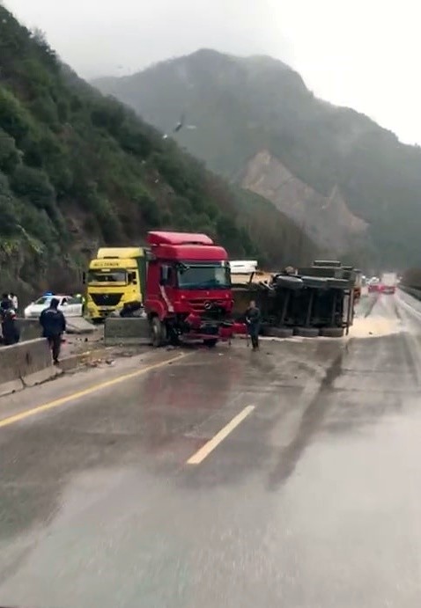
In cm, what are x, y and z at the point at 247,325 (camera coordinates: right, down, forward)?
(109, 62, 2502)

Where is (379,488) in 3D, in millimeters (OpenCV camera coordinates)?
(1516, 1663, 7715)

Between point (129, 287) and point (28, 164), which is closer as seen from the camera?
point (129, 287)

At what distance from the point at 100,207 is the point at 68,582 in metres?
57.1

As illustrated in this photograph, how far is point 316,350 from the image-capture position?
79.3 feet

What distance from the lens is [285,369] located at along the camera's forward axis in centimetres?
1859

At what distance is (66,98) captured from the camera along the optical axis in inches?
2773

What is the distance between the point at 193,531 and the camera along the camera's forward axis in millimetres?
6234

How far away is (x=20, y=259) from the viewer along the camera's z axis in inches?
1613

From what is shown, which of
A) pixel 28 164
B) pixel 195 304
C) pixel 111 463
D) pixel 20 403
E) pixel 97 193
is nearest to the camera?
pixel 111 463

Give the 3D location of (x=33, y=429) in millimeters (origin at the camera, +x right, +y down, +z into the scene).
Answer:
(-2162, 1534, 10453)

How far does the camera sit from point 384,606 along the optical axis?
4887 mm

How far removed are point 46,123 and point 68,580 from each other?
57829 mm

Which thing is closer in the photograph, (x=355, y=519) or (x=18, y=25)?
(x=355, y=519)

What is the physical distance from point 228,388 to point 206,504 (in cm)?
811

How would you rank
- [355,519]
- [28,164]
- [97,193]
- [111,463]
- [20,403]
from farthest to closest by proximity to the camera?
[97,193] → [28,164] → [20,403] → [111,463] → [355,519]

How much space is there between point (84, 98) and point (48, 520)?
7648cm

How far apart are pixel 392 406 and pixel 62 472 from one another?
6.43 metres

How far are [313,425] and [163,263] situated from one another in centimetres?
1510

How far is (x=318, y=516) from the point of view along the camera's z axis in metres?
6.71

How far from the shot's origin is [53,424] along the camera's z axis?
10867 millimetres

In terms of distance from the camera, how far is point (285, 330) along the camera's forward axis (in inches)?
1166

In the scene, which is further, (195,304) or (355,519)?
(195,304)
